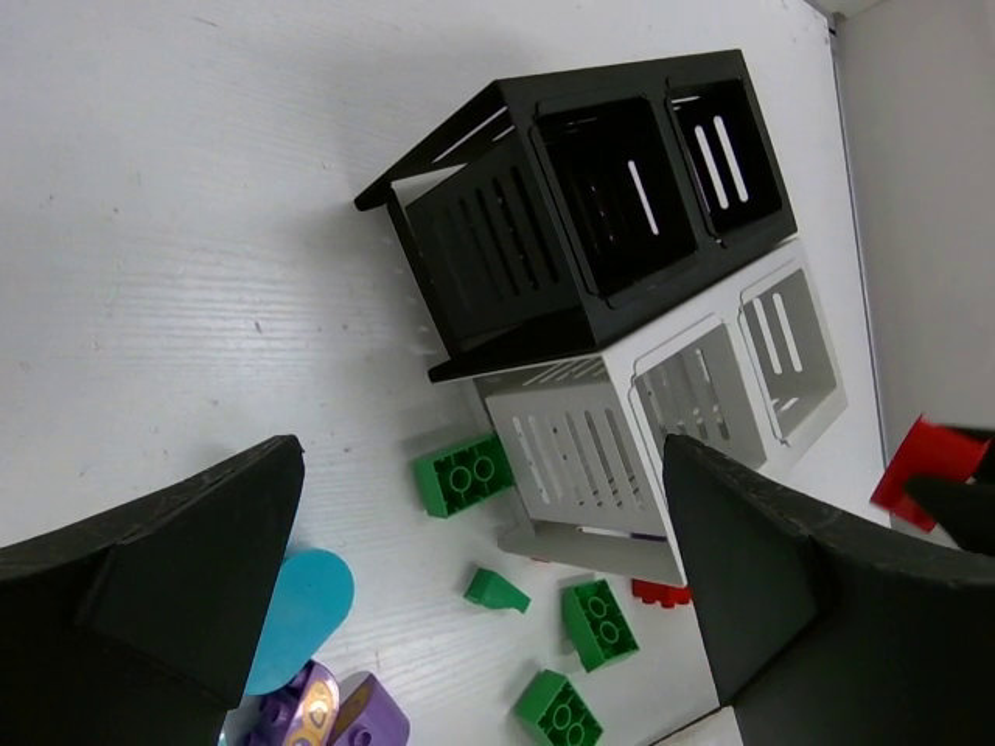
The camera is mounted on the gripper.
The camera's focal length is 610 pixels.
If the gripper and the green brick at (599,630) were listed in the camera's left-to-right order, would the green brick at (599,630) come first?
no
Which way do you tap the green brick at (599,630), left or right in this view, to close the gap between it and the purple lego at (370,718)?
left
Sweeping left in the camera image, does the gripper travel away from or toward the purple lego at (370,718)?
toward
